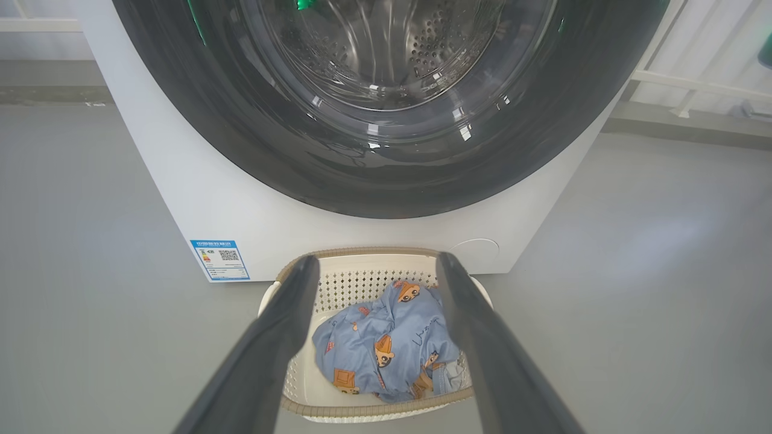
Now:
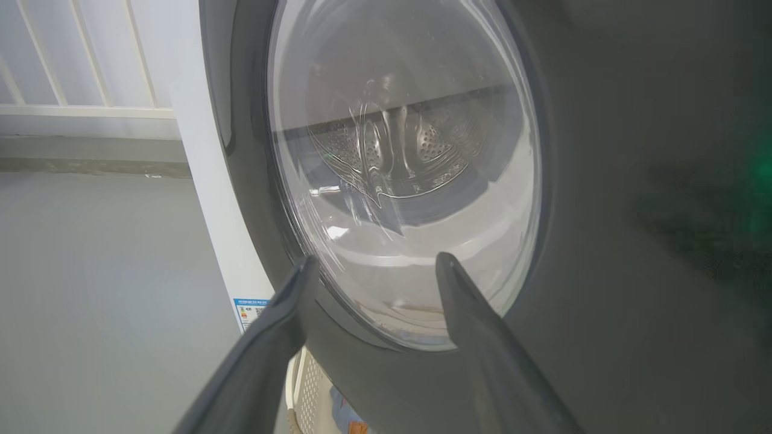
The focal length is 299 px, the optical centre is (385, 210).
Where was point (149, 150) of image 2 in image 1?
[86, 73]
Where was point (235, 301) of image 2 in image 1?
[193, 243]
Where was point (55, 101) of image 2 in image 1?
out of view
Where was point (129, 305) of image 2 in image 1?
[75, 251]
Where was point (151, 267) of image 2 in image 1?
[98, 209]
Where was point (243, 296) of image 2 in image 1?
[203, 237]
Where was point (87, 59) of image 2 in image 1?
out of view
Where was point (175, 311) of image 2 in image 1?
[129, 257]
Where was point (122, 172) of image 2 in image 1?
[58, 101]
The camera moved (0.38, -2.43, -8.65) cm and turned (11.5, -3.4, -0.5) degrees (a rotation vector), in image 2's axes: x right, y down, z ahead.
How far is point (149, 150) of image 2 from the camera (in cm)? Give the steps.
Same point in image 1: (86, 73)
Lens distortion: too large to triangulate
Estimated depth ≈ 115.9 cm
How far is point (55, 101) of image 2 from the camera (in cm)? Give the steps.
Same point in image 1: out of view, so can't triangulate
Estimated depth ≈ 97.9 cm
